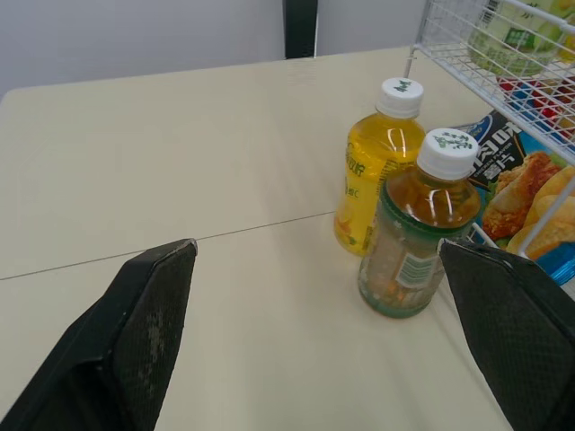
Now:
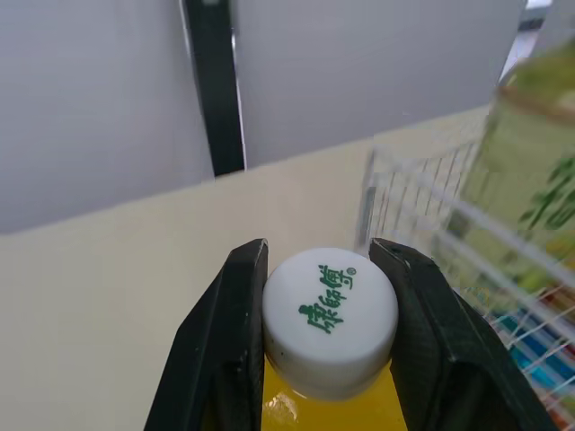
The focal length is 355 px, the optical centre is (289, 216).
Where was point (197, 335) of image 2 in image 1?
on the gripper
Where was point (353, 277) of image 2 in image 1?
moved
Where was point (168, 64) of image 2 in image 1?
out of view
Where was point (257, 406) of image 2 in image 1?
on the gripper
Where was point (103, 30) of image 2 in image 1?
out of view
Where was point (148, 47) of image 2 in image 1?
out of view
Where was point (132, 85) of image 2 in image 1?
out of view
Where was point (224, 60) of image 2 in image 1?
out of view
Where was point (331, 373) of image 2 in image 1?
moved
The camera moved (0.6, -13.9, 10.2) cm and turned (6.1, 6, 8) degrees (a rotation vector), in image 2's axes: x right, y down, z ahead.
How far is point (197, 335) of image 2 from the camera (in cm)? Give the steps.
Same point in image 1: it moves with the camera, so can't triangulate
Depth ≈ 6.3 cm
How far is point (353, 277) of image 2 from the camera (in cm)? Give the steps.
Same point in image 1: it moved, so can't triangulate
Depth ≈ 8.1 cm
